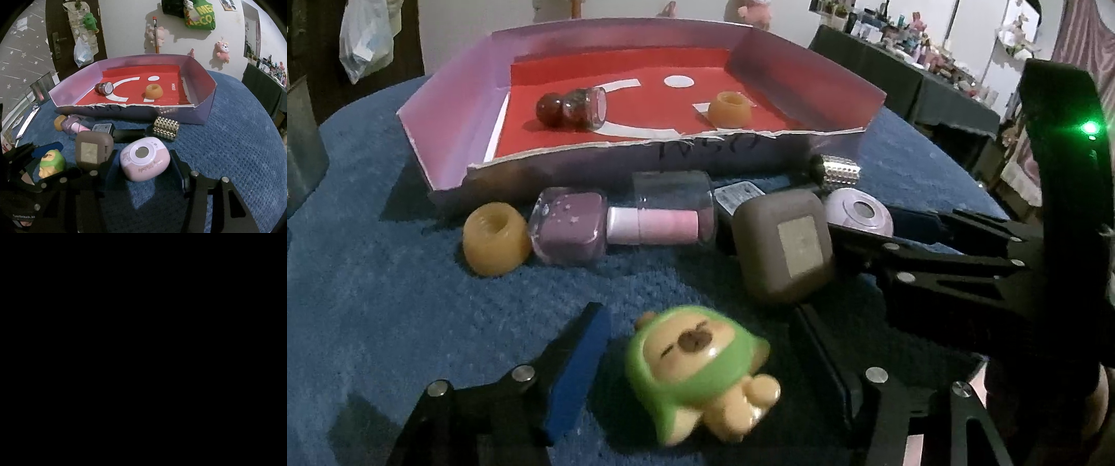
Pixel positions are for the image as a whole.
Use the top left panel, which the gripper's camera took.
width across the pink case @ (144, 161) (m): 0.050
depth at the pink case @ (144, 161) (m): 0.098
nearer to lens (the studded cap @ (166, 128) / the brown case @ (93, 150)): brown case
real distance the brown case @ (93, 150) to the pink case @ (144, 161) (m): 0.055
